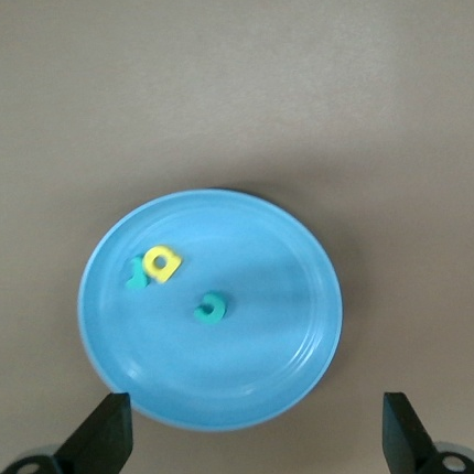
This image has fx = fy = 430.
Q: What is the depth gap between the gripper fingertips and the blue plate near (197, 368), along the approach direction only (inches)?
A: 7 in
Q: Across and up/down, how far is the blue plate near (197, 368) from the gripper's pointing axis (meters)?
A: 0.06 m left, then 0.06 m down
